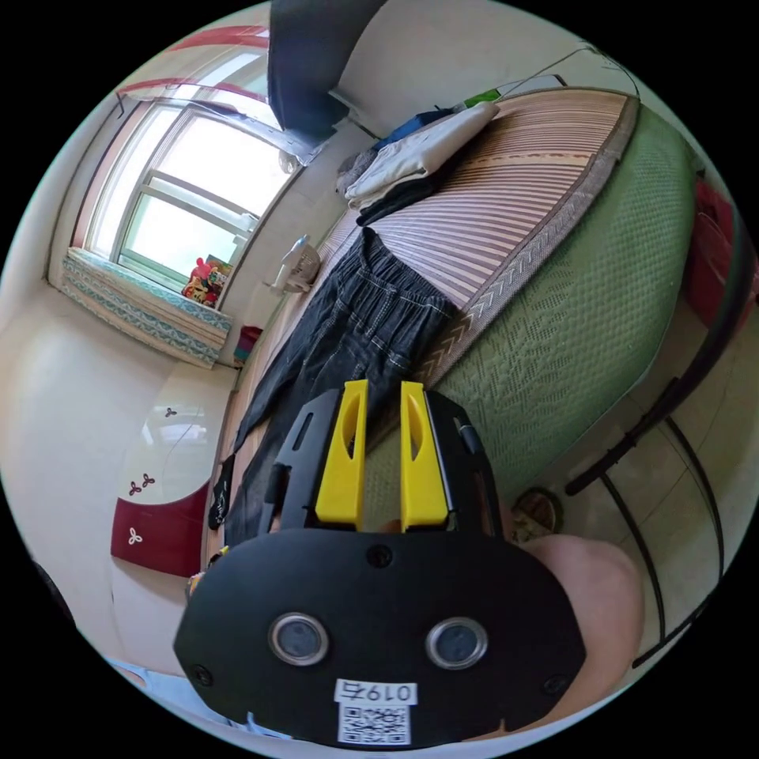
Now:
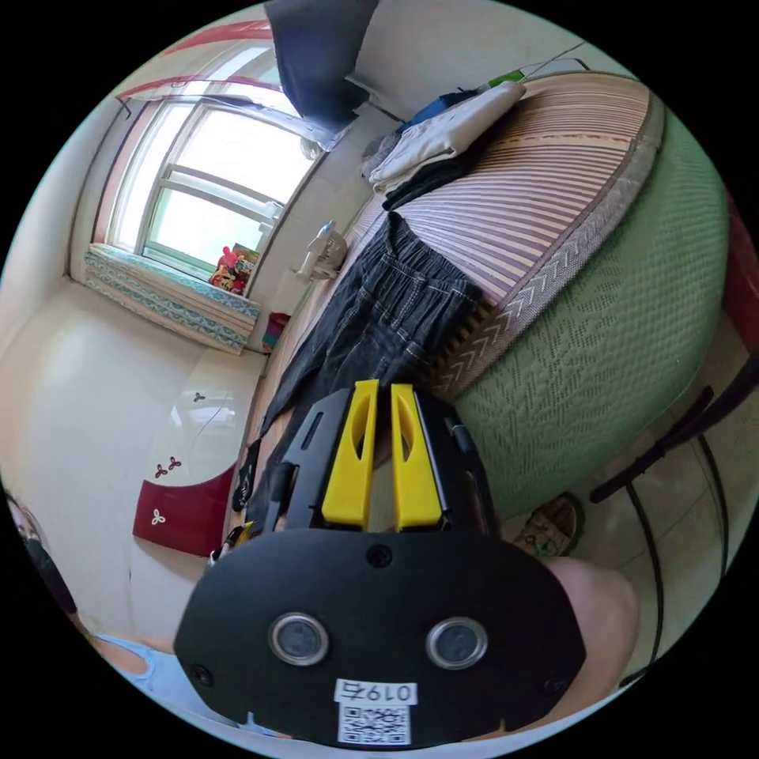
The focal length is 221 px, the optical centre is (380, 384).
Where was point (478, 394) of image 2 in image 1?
[448, 387]
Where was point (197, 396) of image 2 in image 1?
[168, 411]
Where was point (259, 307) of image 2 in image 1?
[231, 320]
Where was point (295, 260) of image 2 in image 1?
[268, 273]
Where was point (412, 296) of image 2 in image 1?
[384, 306]
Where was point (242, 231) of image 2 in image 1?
[216, 242]
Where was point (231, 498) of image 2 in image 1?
[207, 516]
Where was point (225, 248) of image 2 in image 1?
[199, 259]
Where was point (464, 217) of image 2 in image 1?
[433, 233]
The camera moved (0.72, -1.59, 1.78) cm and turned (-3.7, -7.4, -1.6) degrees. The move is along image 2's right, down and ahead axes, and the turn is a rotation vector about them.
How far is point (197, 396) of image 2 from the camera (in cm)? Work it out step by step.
Match in image 1: (168, 411)
Lens distortion: too large to triangulate
Depth ~ 144.6 cm
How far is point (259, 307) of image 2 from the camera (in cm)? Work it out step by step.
Match in image 1: (231, 320)
Lens distortion: too large to triangulate
Depth ~ 180.3 cm
